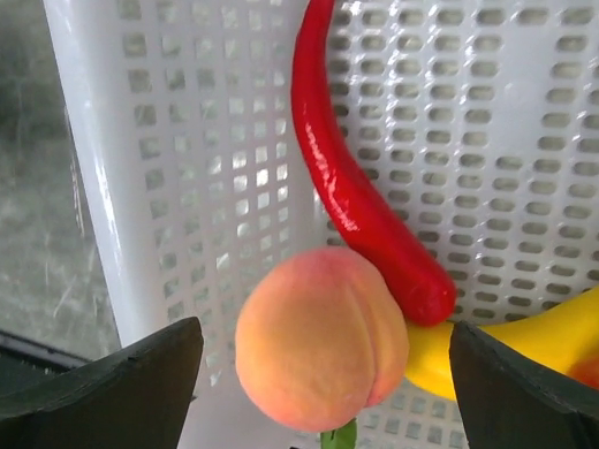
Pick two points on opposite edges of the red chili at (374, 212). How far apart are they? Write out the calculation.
True size ≈ 13.8 cm
Opposite edges: (299, 32), (422, 325)
Size in the image = √((422 − 299)² + (325 − 32)²) = 318 px
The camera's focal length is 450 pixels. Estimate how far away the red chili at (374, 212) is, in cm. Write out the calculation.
Distance from the camera = focal length × true size ÷ size in the image = 450 × 13.8 ÷ 318 = 19.5 cm
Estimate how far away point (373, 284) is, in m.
0.18
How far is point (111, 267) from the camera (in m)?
0.15
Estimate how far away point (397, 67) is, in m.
0.20
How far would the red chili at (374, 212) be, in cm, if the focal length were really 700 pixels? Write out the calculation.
Distance from the camera = focal length × true size ÷ size in the image = 700 × 13.8 ÷ 318 = 30.4 cm
